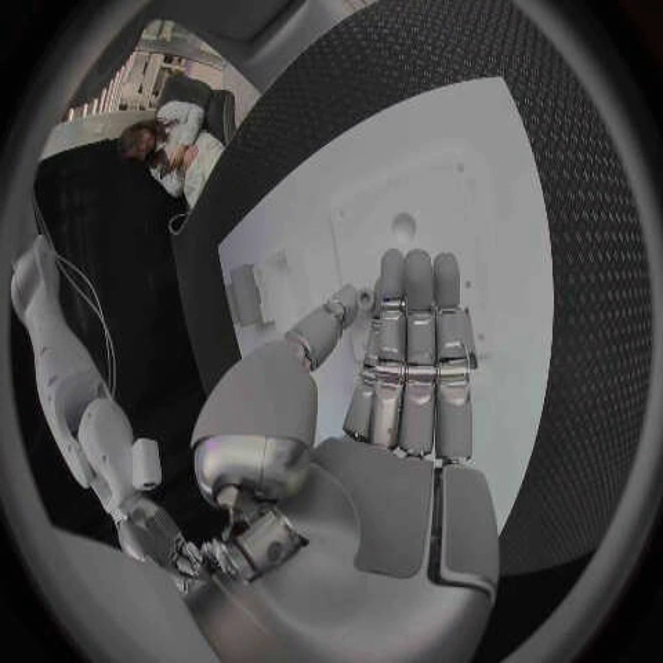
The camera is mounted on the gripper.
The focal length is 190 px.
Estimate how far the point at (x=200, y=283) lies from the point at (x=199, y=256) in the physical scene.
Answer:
about 47mm
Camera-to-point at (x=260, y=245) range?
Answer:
about 196mm
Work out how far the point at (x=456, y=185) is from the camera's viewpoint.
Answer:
about 91mm
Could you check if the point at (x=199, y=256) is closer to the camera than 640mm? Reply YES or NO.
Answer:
YES
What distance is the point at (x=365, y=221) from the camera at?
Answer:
about 130mm
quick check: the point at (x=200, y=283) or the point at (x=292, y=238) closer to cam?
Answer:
the point at (x=292, y=238)
